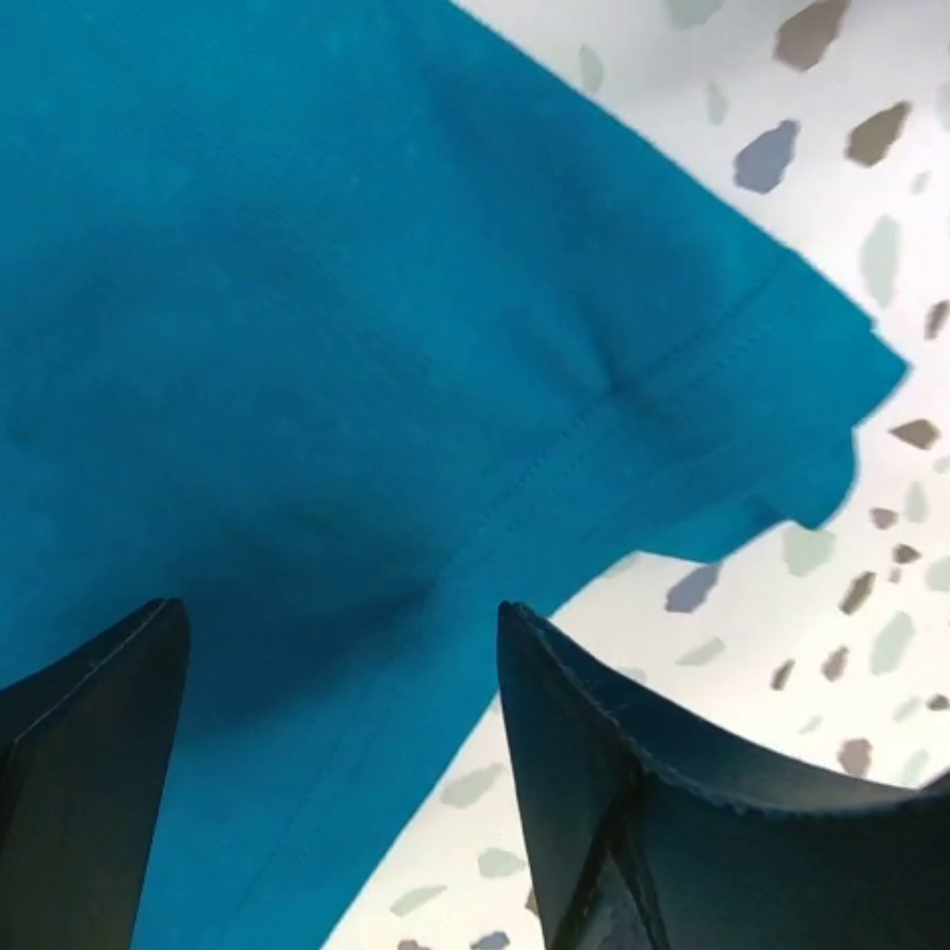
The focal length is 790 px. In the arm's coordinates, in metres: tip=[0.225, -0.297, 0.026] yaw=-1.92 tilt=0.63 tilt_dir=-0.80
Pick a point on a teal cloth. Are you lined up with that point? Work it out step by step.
Teal cloth: pixel (286, 316)
Where the gripper would land, going straight down: (322, 591)
Error right in the image: about -0.006 m
Error up in the image: about 0.055 m
Image right, in the arm's axes = (cos(yaw), sin(yaw)) = (cos(-1.92), sin(-1.92)) = (-0.342, -0.940)
Image up, in the arm's axes = (-sin(yaw), cos(yaw)) = (0.940, -0.342)
Move = error right * image right + error up * image up = -0.006 * (-0.342, -0.940) + 0.055 * (0.940, -0.342) = (0.054, -0.013) m
Target = tip + move = (0.225, -0.297) + (0.054, -0.013) = (0.279, -0.310) m
Distance to move = sqrt(0.054^2 + (-0.013)^2) = 0.056 m
Lined up (within 0.02 m)? 0.056 >= 0.02, so no
